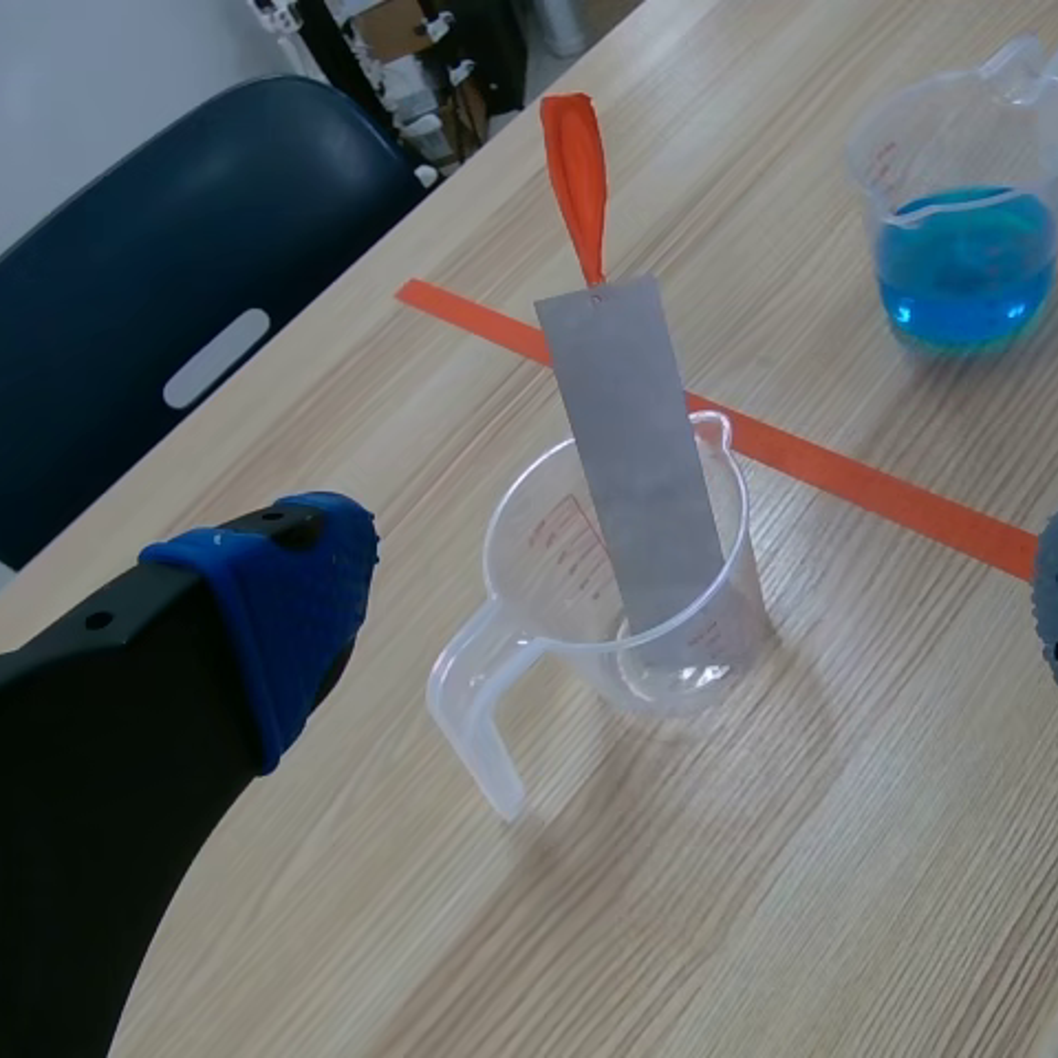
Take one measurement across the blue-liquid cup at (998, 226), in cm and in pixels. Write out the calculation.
Physical size ~ 11.2 cm
Opposite edges: (960, 70), (1023, 327)
Apparent size = sqrt((1023 - 960)**2 + (327 - 70)**2) = 265 px
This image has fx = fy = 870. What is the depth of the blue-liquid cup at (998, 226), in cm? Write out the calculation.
Depth = focal length * physical size / apparent size = 870 * 11.2 / 265 = 36.8 cm
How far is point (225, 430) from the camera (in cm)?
53.6
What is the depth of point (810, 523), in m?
0.369
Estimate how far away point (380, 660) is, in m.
0.399
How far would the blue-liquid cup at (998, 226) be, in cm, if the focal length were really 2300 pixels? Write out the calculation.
Depth = focal length * physical size / apparent size = 2300 * 11.2 / 265 = 97.2 cm
